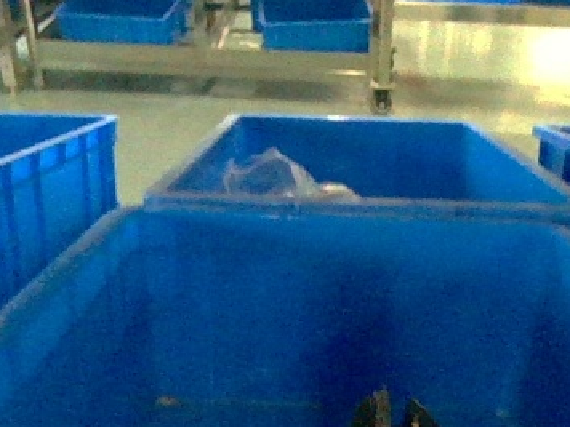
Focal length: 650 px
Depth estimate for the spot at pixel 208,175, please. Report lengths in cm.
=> Around 66.5 centimetres
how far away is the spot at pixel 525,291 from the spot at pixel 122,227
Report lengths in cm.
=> Around 28.4 centimetres
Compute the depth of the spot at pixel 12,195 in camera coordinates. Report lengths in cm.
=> Around 63.9 centimetres
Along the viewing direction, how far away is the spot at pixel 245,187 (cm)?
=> Around 72.5 centimetres
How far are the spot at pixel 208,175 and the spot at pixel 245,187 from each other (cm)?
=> Around 6.9 centimetres
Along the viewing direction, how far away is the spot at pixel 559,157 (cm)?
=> Around 80.4 centimetres
